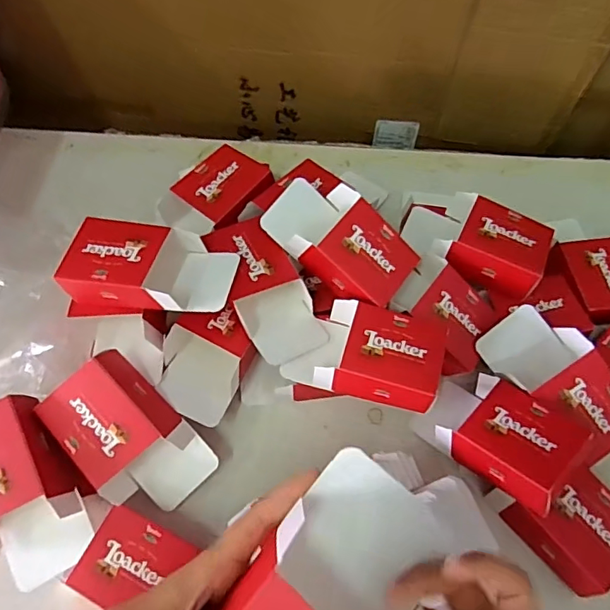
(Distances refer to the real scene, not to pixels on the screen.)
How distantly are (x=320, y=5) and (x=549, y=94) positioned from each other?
36.7 cm

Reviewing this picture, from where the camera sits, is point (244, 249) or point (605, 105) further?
point (605, 105)

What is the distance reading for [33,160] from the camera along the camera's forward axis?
73.1cm

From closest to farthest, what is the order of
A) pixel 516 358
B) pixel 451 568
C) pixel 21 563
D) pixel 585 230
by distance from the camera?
pixel 451 568 → pixel 21 563 → pixel 516 358 → pixel 585 230

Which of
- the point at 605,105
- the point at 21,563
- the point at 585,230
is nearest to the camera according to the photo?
the point at 21,563

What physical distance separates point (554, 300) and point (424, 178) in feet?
0.898

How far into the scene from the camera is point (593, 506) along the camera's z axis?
0.492 meters

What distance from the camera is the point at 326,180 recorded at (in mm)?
613

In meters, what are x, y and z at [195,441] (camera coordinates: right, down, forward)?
(-0.112, 0.140, 0.515)

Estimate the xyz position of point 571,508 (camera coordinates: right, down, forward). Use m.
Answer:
(0.263, 0.200, 0.494)

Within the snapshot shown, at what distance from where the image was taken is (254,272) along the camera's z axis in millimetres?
542

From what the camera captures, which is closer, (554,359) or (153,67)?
(554,359)

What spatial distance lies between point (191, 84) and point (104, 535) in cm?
74.3

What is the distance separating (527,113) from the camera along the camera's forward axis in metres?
0.799

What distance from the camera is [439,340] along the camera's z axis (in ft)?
1.707

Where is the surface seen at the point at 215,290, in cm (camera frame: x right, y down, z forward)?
(-9.2, -1.5, 51.8)

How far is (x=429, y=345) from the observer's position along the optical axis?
515mm

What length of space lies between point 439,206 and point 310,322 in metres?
0.240

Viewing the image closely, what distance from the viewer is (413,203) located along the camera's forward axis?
673 mm

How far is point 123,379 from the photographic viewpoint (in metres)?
0.497

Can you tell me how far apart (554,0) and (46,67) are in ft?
2.445

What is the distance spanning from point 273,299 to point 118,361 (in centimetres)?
17.9
